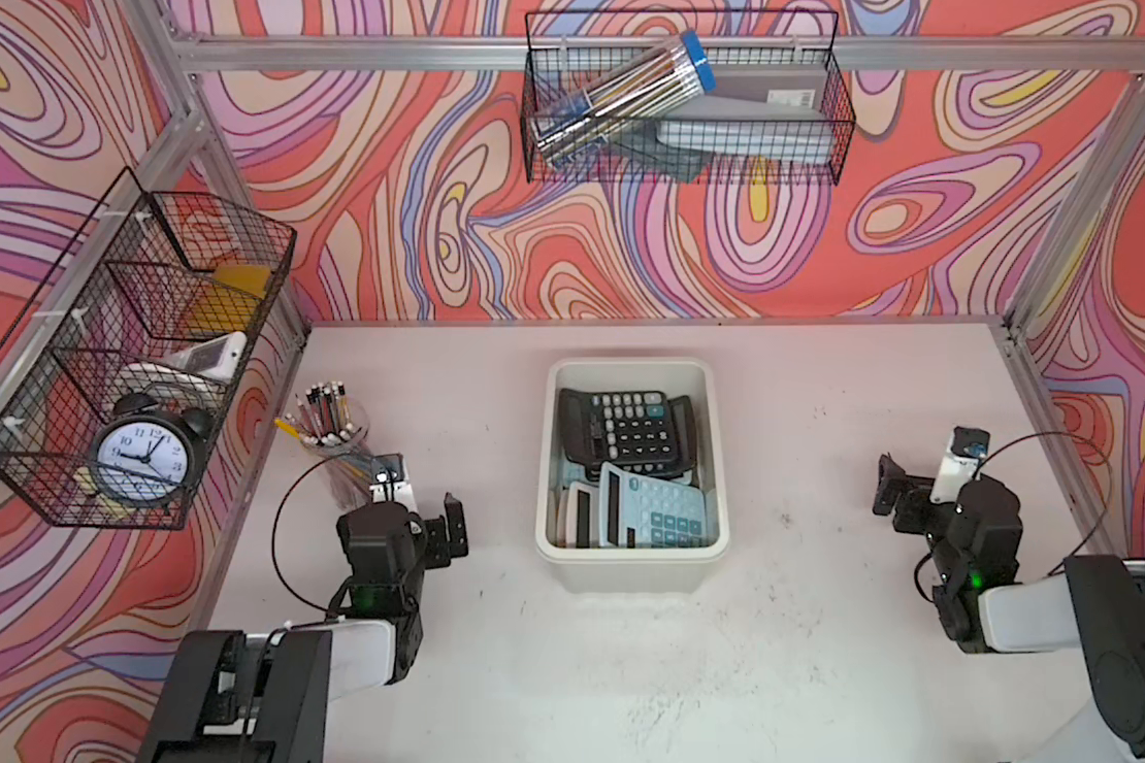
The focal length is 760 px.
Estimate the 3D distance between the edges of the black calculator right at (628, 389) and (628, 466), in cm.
11.2
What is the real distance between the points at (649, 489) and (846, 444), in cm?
38.8
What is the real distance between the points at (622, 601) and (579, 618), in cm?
5.6
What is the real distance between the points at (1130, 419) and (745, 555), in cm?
54.3
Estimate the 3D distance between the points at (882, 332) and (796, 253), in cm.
21.1
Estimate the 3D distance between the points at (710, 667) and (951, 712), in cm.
27.3
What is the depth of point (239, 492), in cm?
108.3
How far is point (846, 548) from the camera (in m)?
0.980
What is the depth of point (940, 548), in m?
0.815
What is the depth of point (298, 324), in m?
1.228
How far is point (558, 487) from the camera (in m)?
0.982
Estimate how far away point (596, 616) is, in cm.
91.8
